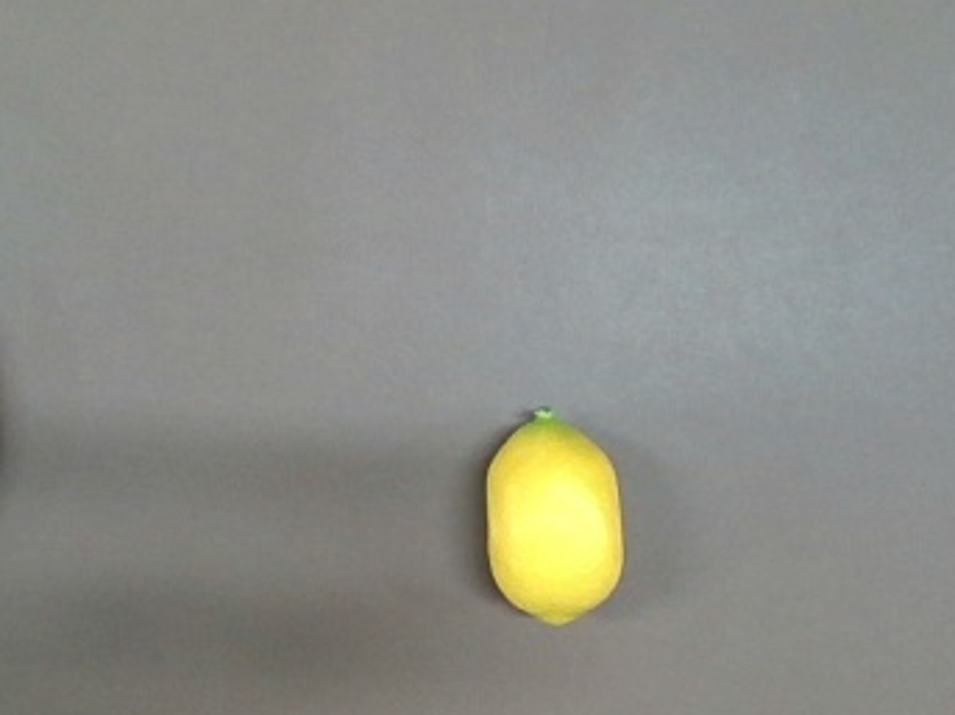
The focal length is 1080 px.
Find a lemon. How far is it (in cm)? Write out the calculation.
Position in the image: (552, 518)
Edge pixels: (549, 409), (559, 623)
Span in pixels = √((559 − 549)² + (623 − 409)²) = 214 px
Real span ≈ 9.3 cm
Depth = focal length × real span ÷ span in pixels = 1080 × 9.3 ÷ 214 = 46.9 cm
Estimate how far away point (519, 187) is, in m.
0.487
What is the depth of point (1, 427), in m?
0.500
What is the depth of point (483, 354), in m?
0.495
